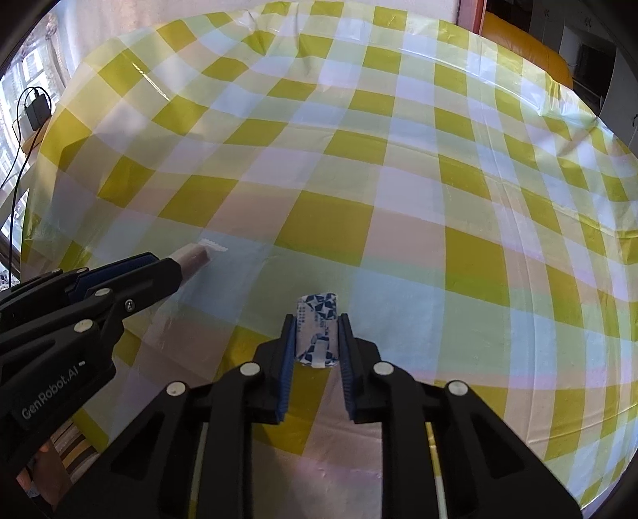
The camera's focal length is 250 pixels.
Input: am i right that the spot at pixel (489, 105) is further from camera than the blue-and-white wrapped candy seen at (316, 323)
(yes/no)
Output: Yes.
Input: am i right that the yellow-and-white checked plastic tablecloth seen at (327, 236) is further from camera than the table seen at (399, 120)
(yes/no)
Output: No.
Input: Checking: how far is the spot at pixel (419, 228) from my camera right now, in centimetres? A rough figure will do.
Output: About 17 centimetres.
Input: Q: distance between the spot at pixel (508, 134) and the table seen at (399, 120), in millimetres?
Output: About 181 millimetres.
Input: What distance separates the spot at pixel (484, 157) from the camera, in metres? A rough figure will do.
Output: About 0.22 metres.
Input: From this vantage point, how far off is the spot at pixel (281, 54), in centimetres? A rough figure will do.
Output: About 29 centimetres.
